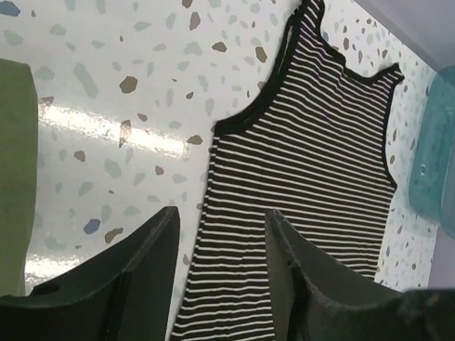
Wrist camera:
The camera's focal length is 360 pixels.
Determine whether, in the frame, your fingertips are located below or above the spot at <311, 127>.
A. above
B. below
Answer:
B
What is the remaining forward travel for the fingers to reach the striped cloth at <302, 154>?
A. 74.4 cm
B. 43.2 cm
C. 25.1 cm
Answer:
C
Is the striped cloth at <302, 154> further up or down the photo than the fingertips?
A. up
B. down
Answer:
A
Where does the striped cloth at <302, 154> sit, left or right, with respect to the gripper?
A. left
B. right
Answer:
B
